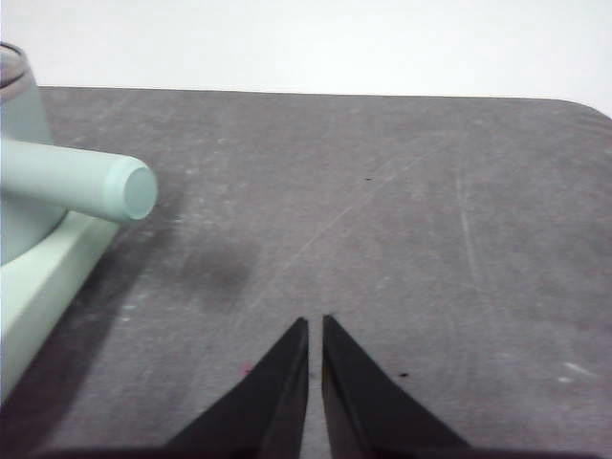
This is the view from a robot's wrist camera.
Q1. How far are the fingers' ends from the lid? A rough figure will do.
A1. ~0.24 metres

